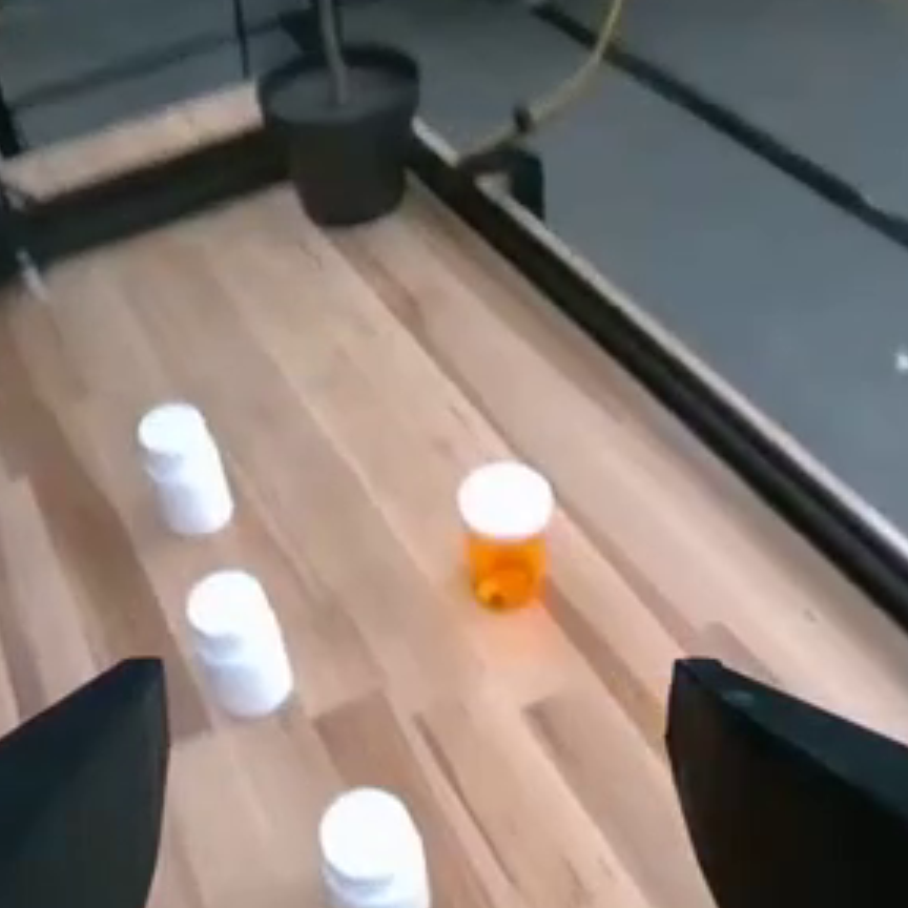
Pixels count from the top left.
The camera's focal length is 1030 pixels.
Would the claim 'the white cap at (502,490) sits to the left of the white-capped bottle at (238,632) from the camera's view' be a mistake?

yes

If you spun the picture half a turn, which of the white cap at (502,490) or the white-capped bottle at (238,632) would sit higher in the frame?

the white-capped bottle

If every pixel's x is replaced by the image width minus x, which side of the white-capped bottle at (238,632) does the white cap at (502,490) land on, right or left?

left

